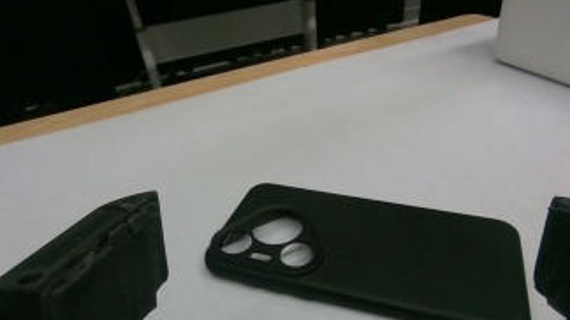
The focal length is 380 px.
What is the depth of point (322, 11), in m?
2.287
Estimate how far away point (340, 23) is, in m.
2.388
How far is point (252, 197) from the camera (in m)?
0.245
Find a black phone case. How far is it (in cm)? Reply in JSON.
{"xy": [414, 264], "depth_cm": 19.7}
